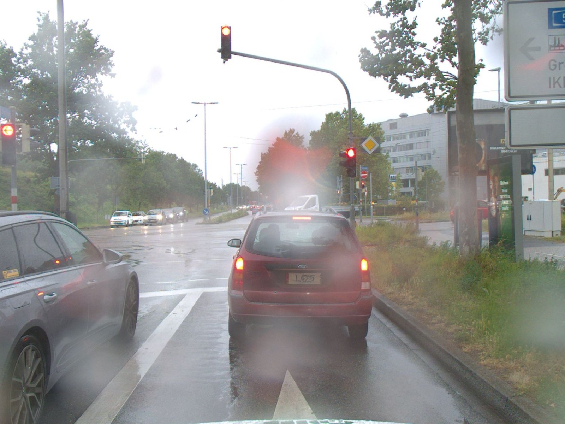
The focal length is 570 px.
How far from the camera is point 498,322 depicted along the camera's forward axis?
6.98 meters

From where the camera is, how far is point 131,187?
75.3m

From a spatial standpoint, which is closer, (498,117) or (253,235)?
(253,235)

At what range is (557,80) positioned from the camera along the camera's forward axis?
675 cm

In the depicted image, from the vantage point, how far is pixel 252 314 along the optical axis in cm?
603

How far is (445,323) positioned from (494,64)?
3.04 meters

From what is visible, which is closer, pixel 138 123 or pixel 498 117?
pixel 498 117

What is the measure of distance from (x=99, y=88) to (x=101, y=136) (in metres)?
5.73

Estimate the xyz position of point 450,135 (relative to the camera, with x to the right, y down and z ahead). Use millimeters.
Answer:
(2072, -904, 7047)

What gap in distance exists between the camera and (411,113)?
283 inches

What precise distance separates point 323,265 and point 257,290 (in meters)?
0.75

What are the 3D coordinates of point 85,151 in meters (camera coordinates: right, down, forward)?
(-20.22, -5.96, 58.33)

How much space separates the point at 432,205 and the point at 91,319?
169 inches

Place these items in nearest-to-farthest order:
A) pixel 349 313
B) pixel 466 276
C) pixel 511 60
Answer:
pixel 349 313 < pixel 511 60 < pixel 466 276

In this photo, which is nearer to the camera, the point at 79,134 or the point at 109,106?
the point at 79,134

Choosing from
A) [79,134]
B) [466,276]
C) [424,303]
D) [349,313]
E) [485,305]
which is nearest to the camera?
[349,313]

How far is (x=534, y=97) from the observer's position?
22.3ft

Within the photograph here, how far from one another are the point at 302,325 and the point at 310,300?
0.89ft

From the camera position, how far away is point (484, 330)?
697cm

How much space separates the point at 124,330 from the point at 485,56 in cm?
520

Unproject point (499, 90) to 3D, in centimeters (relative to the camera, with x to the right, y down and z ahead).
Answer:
(262, -140, 690)

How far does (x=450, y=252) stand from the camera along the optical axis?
1232 centimetres

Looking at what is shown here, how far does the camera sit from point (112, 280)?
5.64m
